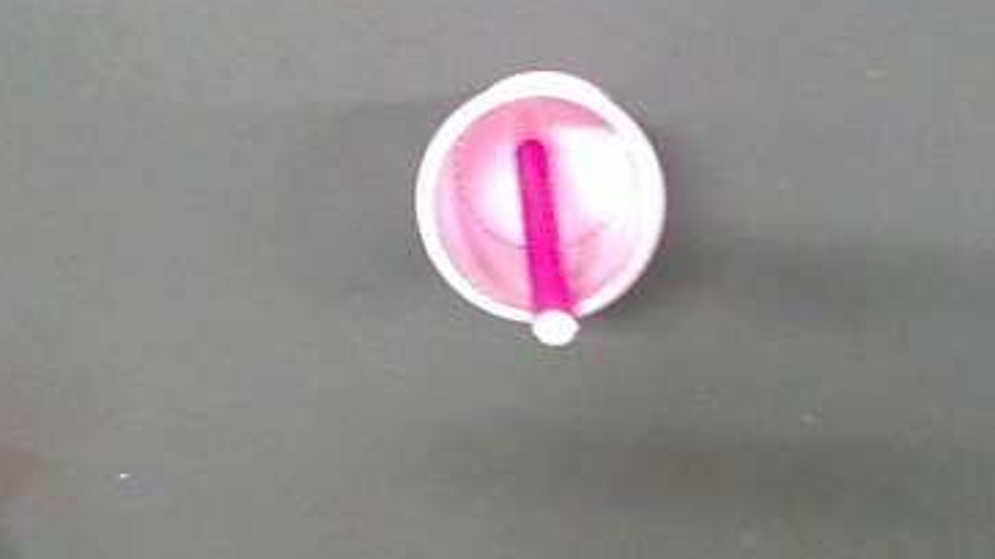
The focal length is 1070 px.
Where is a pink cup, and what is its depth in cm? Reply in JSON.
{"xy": [544, 234], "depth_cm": 41.2}
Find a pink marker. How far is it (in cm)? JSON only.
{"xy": [549, 289], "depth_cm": 39.6}
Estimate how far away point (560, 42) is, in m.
0.47
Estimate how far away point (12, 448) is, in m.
0.54
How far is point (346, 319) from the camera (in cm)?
51.4
